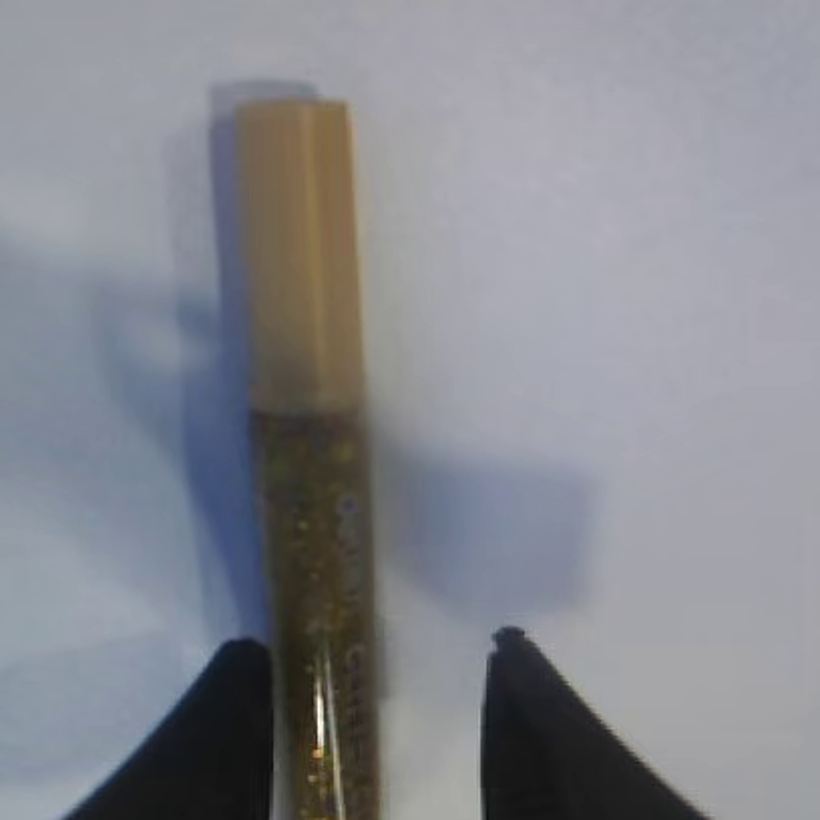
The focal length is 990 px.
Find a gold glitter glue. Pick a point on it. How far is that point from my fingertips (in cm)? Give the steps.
Where the fingertips would meet: pixel (381, 710), depth ≈ 12.0 cm
Gold glitter glue: pixel (316, 603), depth ≈ 12.0 cm
Ahead = object depth - fingertip depth = 12.0 - 12.0 = 0.0 cm
Right of the fingertips ≈ -0.8 cm
Down from the fingertips ≈ -1.3 cm
Straight-line distance = sqrt(ahead^2 + right^2 + down^2) = sqrt(0.0^2 + (-0.8)^2 + (-1.3)^2) = 1.5 cm
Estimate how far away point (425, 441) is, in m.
0.13
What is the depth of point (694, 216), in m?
0.12
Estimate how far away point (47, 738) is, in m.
0.14
